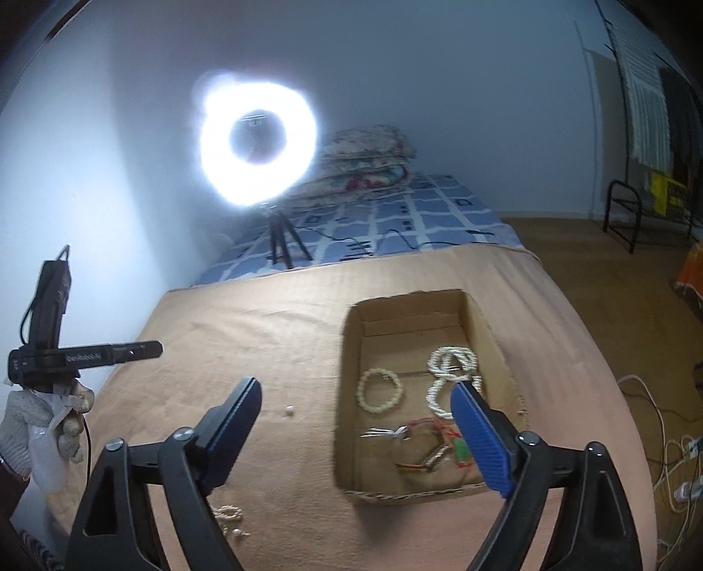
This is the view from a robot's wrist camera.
- Could you estimate how much farther the point at 215,268 is from the camera than the point at 453,456?
Options: 43.6 cm | 62.2 cm
- 62.2 cm
- Could you estimate how much farther the point at 367,386 is from the camera than the point at 480,388?
Options: 4.9 cm | 1.7 cm | 1.0 cm | 2.9 cm
- 4.9 cm
- Could you estimate how much farther the point at 308,86 is from the camera than the point at 390,254?
Options: 49.4 cm | 156.2 cm | 27.8 cm | 87.8 cm
- 49.4 cm
- What's the depth to the point at 480,439?
Options: 13.4 cm | 37.4 cm | 22.3 cm | 8.0 cm
- 8.0 cm
- How far do you reckon the point at 367,386 is from the point at 453,456?
Options: 26.7 cm | 14.1 cm
- 14.1 cm
